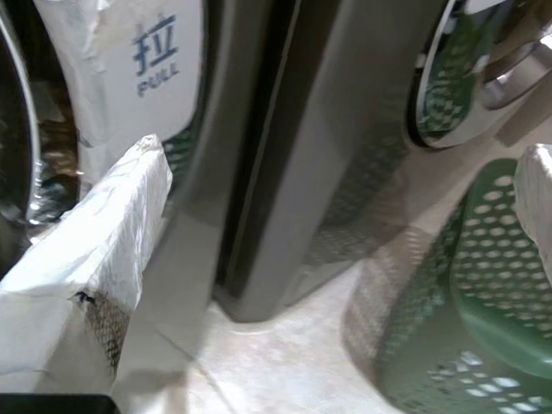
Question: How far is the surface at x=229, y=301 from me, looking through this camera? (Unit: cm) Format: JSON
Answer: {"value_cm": 63}

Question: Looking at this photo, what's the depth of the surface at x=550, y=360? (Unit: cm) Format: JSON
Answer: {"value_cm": 72}

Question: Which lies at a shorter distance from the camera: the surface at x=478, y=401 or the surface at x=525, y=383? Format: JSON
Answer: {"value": "surface at x=525, y=383"}

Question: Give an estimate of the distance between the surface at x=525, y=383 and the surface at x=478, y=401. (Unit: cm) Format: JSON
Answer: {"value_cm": 9}

